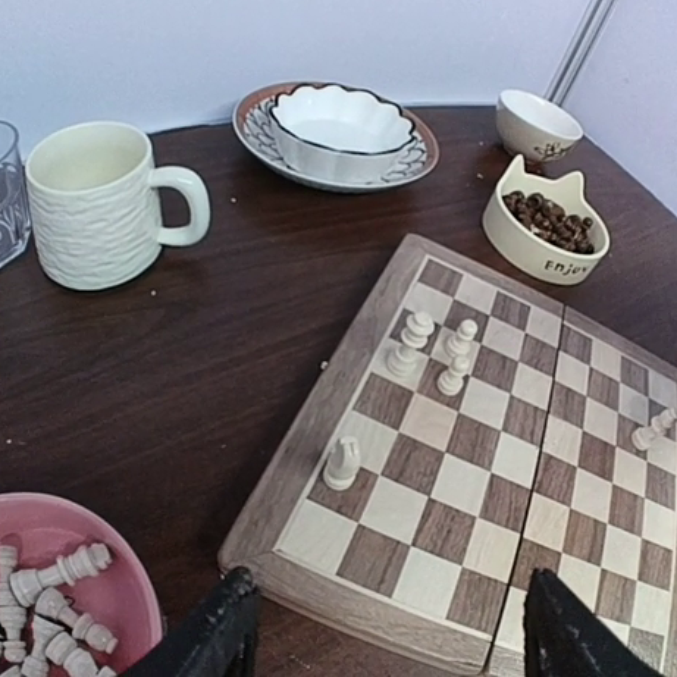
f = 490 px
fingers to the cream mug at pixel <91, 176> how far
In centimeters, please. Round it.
Roughly 36 centimeters

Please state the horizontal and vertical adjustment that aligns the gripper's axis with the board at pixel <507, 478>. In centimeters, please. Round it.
Right 7 centimeters, then down 10 centimeters

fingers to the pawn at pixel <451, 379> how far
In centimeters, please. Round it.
Roughly 22 centimeters

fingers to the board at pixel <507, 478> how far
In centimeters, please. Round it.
Roughly 20 centimeters

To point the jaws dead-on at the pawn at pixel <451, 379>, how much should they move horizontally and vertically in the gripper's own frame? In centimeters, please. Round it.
Right 4 centimeters, then down 6 centimeters

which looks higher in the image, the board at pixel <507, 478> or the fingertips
The board at pixel <507, 478>

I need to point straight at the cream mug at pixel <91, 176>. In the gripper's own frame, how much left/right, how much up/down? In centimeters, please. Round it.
Left 23 centimeters, then up 7 centimeters

